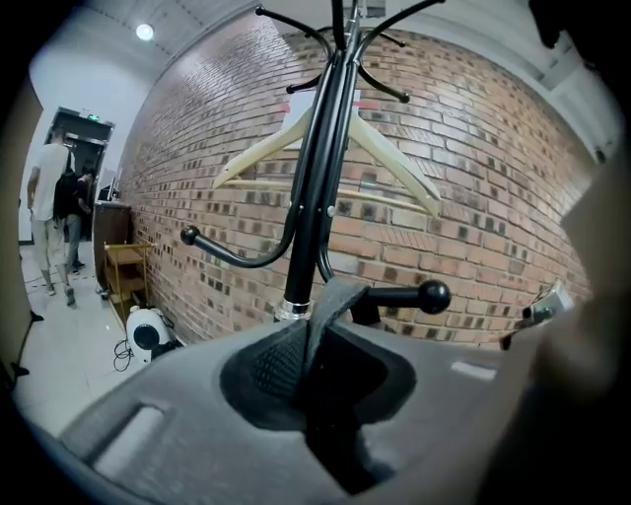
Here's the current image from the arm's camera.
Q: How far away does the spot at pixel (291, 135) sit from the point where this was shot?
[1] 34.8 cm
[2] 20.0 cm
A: 2
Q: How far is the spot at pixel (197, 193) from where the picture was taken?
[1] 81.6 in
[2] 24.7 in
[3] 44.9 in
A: 2
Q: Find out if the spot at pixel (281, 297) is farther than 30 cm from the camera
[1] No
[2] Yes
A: 2
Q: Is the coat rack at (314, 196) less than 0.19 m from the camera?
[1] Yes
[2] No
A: 1
